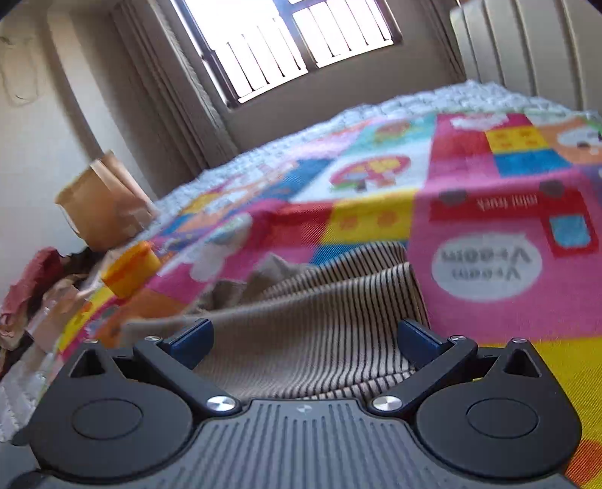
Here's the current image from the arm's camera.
More than 90cm between the camera and pixel (456, 131)? Answer in JSON.
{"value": false}
What's the distance from my viewpoint to pixel (375, 72) in centimetres? Answer in JSON.
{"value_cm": 179.7}
need distance pixel (408, 205) to pixel (112, 176)
(in centimetres) Answer in JSON.
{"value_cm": 106.3}
